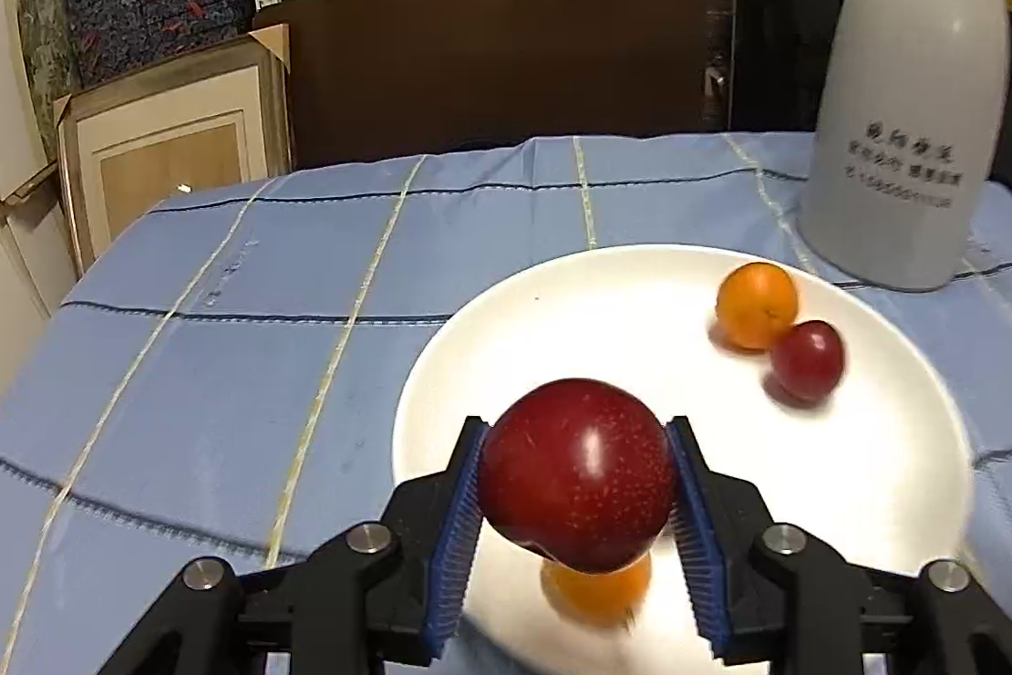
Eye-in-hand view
What camera-frame translation would place the orange fruit near [757, 301] exactly where the white plate near [873, 470] is (left/right, up/down, forward/back)? Report lengths in mm. No need to be exact.
Answer: Right: 49 millimeters / down: 80 millimeters / back: 47 millimeters.
Taking the dark red fruit near [574, 478] as the reference, is the orange fruit near [757, 301] farther or closer from the camera's point of view?
Answer: Farther.
Which way must the white jug move to be centred horizontally in the photo, right or left?
Answer: Left.
In the wrist camera image, does the dark red fruit near [574, 478] need to be moved right or left to be at the white plate near [873, 470]?
Answer: Right.
Is the dark red fruit near [574, 478] narrow enough to fit between gripper fingers opened all the way to 20 millimeters? Answer yes or no.
Answer: No.
If the robot picked up the white jug and set it down at the dark red fruit near [574, 478], would the object move farther from the camera or closer to the camera?
Answer: Closer.
In screen terms, is the dark red fruit near [574, 478] up or down from the white jug?
Answer: Down.
